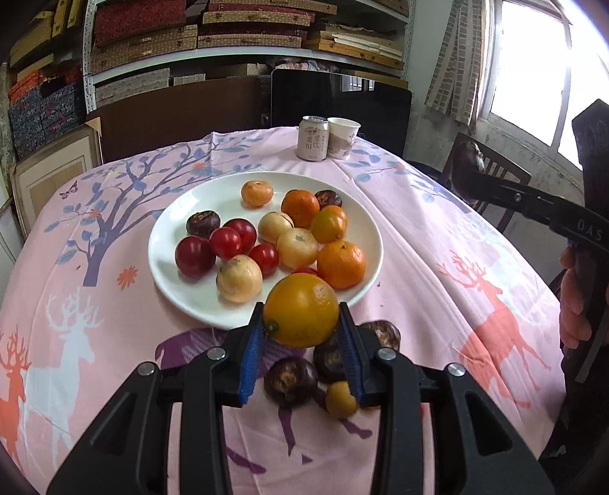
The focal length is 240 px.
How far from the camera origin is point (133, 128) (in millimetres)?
787

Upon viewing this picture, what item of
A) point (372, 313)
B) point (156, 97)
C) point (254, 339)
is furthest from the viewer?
point (156, 97)

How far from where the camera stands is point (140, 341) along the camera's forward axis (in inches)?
6.52

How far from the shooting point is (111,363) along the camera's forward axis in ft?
0.462

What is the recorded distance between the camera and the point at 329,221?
0.783ft

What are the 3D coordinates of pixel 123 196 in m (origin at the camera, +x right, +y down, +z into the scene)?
(-0.323, -0.094, 0.326)

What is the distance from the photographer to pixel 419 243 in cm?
30.0

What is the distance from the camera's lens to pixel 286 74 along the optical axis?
0.915 meters

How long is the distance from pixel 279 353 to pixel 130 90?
1.266 meters

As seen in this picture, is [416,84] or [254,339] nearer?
[254,339]

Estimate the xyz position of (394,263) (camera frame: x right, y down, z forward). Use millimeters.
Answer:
(109, 19, 274)

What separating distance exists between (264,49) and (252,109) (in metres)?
0.351

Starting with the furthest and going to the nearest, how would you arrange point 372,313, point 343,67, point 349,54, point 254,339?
point 343,67, point 349,54, point 372,313, point 254,339

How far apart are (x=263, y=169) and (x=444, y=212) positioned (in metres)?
0.343

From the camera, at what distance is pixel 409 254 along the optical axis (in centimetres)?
28.4

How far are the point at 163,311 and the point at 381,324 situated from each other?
20.2 cm

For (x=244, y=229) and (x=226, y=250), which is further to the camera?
(x=244, y=229)

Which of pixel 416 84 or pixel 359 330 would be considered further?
pixel 416 84

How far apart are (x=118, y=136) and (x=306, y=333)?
1.229m

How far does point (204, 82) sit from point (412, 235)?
3.656 ft

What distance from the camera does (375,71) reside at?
1.198 meters

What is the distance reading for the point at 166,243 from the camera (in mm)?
227

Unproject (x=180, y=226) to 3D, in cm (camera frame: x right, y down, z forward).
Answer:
(-14.9, -2.5, 25.6)
